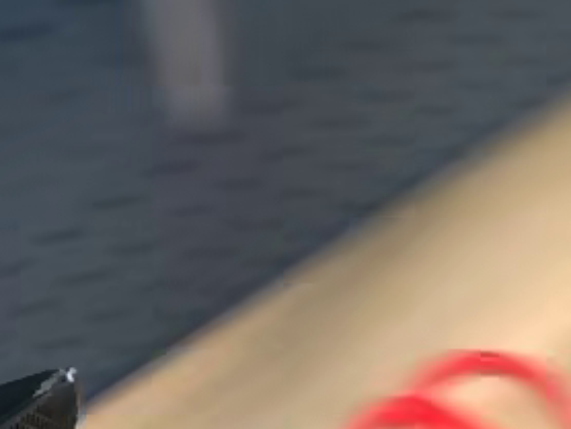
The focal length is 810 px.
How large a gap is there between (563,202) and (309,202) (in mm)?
118

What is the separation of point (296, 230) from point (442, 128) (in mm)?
92

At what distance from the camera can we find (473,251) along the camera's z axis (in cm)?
34.8

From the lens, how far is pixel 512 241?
1.139ft

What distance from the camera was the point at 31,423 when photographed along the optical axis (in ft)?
0.27

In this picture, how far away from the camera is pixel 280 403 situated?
1.058 ft

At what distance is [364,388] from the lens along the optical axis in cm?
31.7

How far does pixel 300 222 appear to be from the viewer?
0.40 metres

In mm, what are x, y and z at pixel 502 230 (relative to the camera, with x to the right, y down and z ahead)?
(94, 8, 352)

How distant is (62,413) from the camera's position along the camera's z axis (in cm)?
9.5

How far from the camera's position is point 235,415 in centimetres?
32.4

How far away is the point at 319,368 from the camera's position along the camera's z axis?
0.33 meters

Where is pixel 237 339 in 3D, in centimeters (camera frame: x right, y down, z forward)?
(-2.1, 5.5, 34.6)

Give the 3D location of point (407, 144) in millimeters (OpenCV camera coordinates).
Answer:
(61, -34, 414)

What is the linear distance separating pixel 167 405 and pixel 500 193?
0.17m
